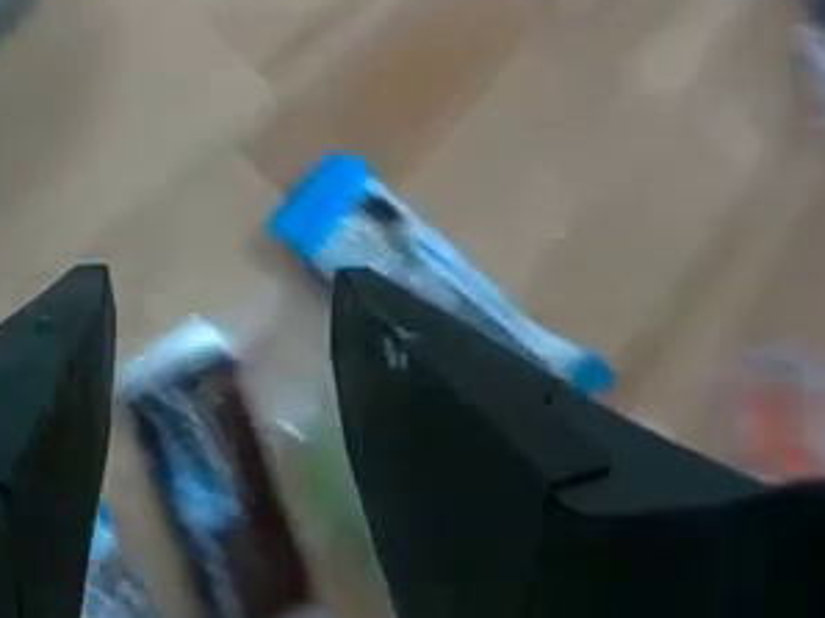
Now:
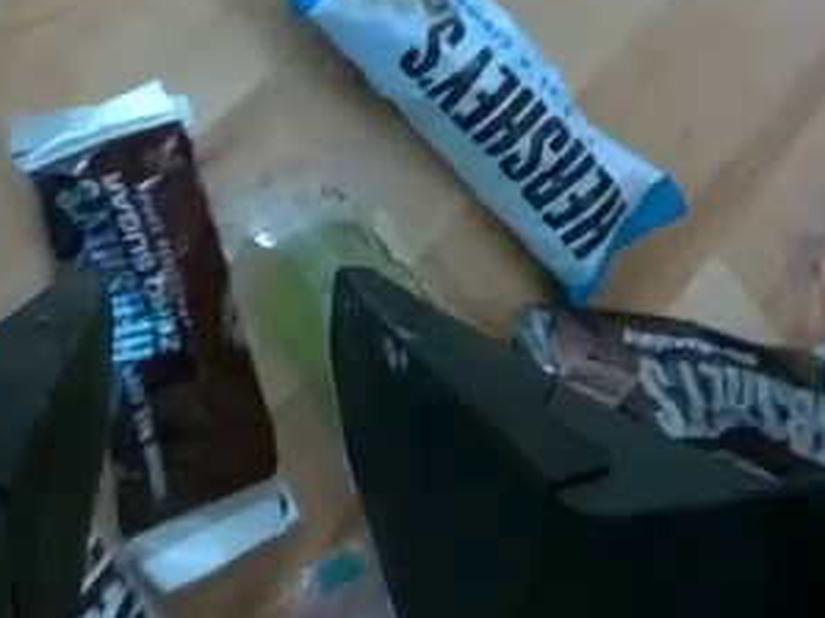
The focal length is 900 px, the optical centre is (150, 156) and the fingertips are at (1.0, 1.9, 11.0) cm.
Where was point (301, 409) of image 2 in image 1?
[334, 551]
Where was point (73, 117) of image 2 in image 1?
[149, 349]
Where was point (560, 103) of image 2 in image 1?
[502, 310]
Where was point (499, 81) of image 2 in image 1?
[454, 299]
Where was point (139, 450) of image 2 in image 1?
[212, 588]
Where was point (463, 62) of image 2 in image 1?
[426, 287]
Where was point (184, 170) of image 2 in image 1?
[231, 387]
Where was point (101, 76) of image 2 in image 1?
[165, 318]
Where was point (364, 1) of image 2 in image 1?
[348, 247]
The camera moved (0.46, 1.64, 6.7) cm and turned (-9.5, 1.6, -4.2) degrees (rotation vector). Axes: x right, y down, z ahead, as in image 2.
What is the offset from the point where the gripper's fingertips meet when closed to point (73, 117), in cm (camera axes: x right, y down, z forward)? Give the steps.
Same point in image 1: (149, 349)
Lens distortion: small
With the camera's turn undone = (149, 349) rotated by (9.5, -1.6, 4.2) degrees = (116, 196)
Parallax in y = 196 - 117 = 79 px
Pixels from centre = 196 - 156 = 40 px
Depth = (focal length * move down - pixels from centre * move ahead) / parallax = (900 * 1.64 - 40 * 6.7) / 79 = (1476 - 268) / 79 = 1208 / 79 = 15.3 cm
Right of the camera = (x - centre x) * depth / focal length = (73 - 150) * 15.3 / 900 = -1.3 cm
Down from the camera = (y - centre y) * depth / focal length = (117 - 156) * 15.3 / 900 = -0.7 cm
From the fingertips = (right, down, depth) - fingertips = (-1.3, -0.7, 15.3) - (1.0, 1.9, 11.0) = (-2.3, -2.6, 4.3) cm
Between the fingers? no
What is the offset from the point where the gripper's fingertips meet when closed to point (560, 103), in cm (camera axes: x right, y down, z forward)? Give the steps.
Same point in image 1: (502, 310)
Lens distortion: small
With the camera's turn undone = (502, 310) rotated by (9.5, -1.6, 4.2) degrees = (461, 182)
Parallax in x = 461 - 560 = -99 px
Pixels from centre = 461 - 150 = 311 px
Depth = (focal length * move right - pixels from centre * move ahead) / parallax = (900 * 0.46 - 311 * 6.7) / (-99) = (414 - 2083.7) / (-99) = -1669.7 / (-99) = 16.9 cm
Right of the camera = (x - centre x) * depth / focal length = (560 - 150) * 16.9 / 900 = 7.7 cm
Down from the camera = (y - centre y) * depth / focal length = (103 - 156) * 16.9 / 900 = -1.0 cm
From the fingertips = (right, down, depth) - fingertips = (7.7, -1.0, 16.9) - (1.0, 1.9, 11.0) = (6.7, -2.9, 5.9) cm
Between the fingers? no
